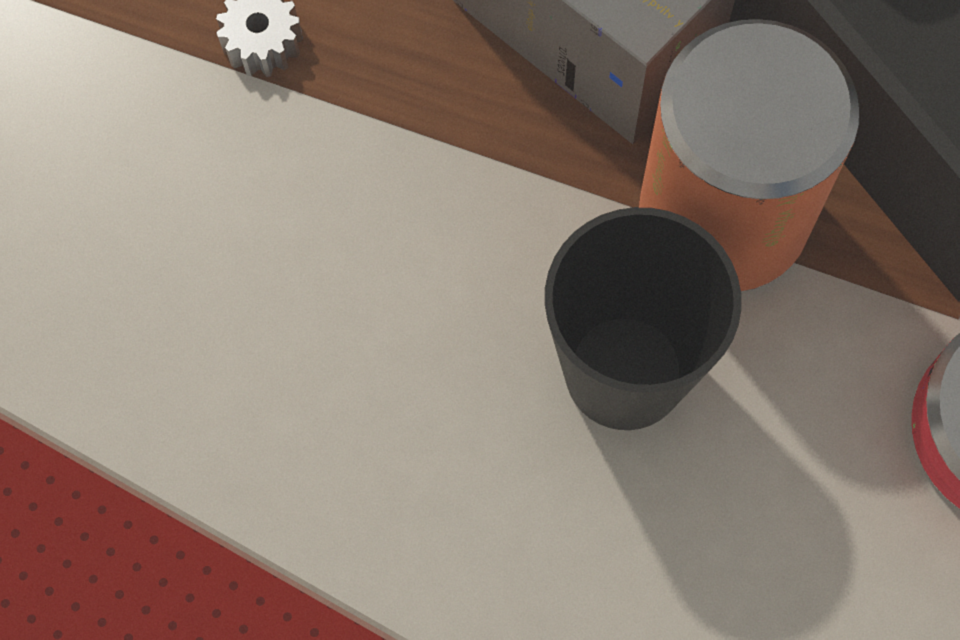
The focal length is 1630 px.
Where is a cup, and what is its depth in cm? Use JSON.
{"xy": [639, 313], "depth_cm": 68.5}
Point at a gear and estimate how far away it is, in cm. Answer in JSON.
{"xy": [262, 44], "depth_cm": 72.1}
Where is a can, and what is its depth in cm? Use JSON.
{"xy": [752, 140], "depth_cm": 60.0}
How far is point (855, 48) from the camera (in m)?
0.651
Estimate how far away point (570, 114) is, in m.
0.726
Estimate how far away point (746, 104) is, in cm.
60.5
